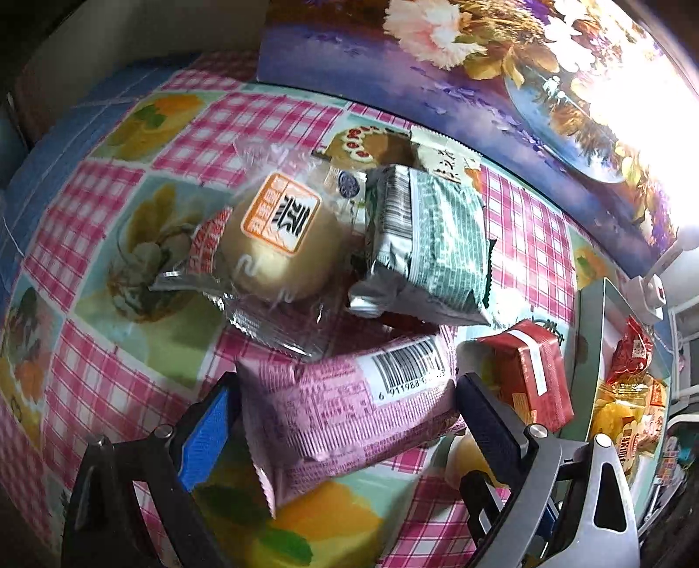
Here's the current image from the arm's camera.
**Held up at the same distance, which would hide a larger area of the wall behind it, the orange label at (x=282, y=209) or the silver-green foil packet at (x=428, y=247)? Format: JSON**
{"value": "the silver-green foil packet"}

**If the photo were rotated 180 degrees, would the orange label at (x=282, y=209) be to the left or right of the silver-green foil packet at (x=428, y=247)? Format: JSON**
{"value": "right"}

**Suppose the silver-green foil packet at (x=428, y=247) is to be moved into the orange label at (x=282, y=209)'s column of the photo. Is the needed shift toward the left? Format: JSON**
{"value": "yes"}

